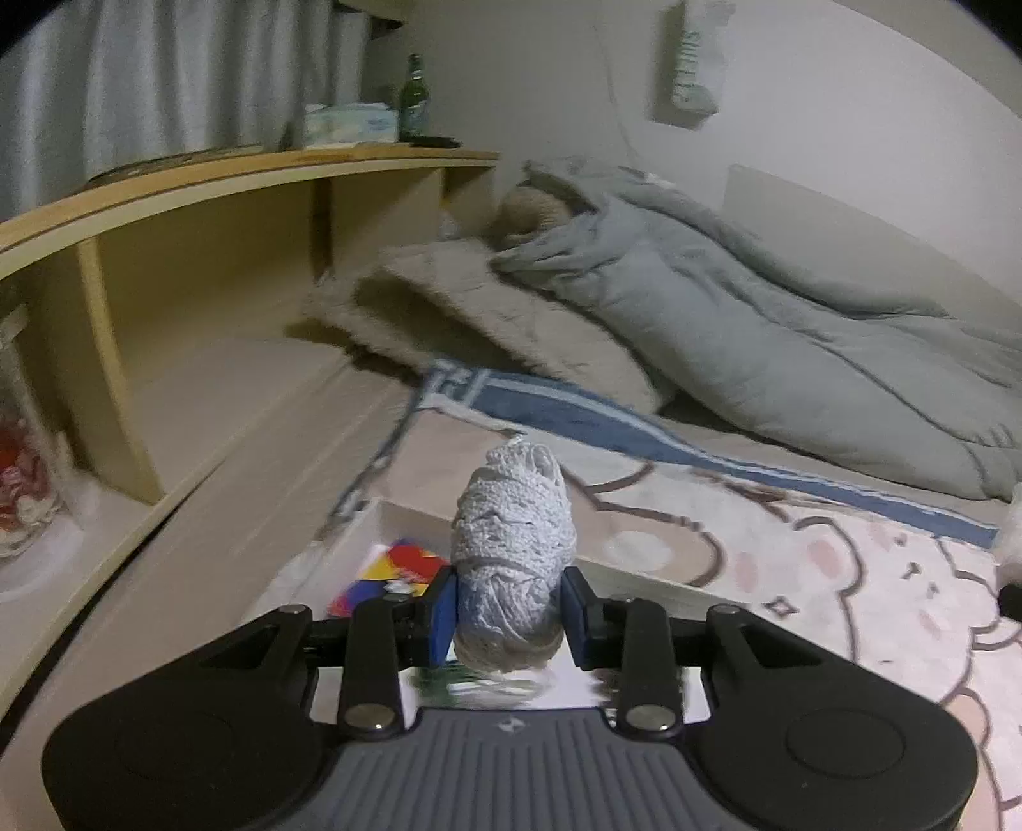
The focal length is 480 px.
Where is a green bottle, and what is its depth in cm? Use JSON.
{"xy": [414, 100], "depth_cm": 84.8}
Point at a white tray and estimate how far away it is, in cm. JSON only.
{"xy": [639, 579], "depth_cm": 34.8}
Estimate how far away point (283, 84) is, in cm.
60.6
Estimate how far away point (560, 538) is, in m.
0.15
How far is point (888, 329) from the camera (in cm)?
73.5
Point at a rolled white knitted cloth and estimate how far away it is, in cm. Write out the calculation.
Pixel: (515, 544)
Opposite edges: (450, 552), (574, 559)
Size in the image = √((574 - 450)² + (559 - 552)²) = 124 px
True size ≈ 3.9 cm
Distance from the camera = focal length × true size / size in the image = 480 × 3.9 / 124 = 15.1 cm
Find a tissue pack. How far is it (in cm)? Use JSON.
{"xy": [349, 122], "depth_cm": 62.6}
